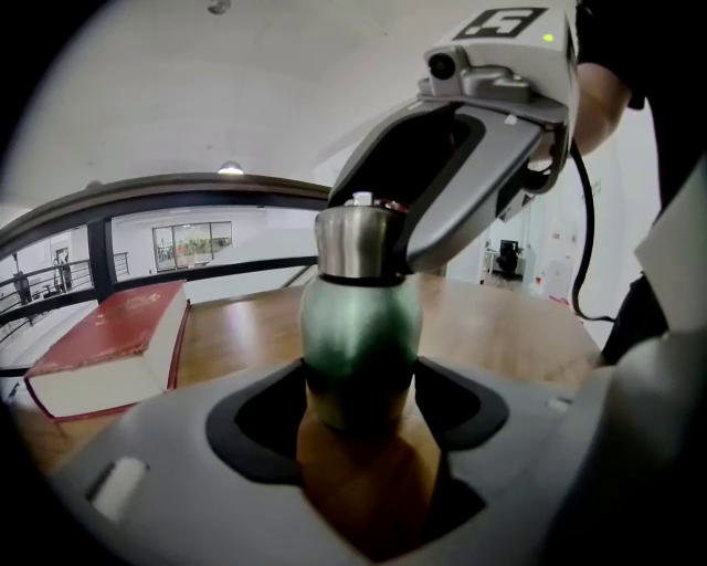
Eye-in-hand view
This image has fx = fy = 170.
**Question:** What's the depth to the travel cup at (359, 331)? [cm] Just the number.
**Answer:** 7.9

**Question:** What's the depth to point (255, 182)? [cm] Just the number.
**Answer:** 33.5

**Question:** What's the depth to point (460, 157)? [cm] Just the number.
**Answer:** 4.8

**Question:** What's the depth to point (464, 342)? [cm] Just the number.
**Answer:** 17.5

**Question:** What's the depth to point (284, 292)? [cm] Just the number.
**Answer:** 34.7

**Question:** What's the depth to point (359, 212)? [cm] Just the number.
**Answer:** 6.3

